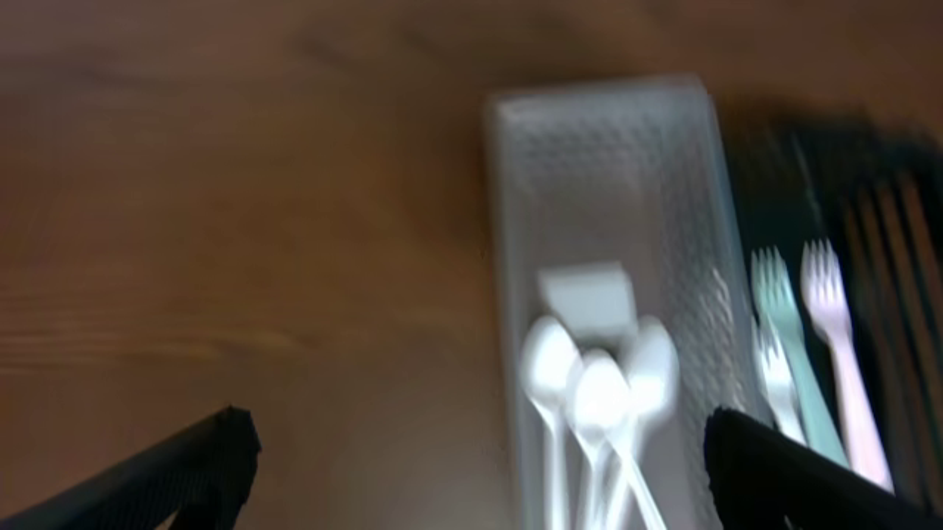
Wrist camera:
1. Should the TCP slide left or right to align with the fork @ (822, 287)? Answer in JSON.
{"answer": "right"}
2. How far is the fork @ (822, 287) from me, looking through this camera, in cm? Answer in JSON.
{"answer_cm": 33.3}
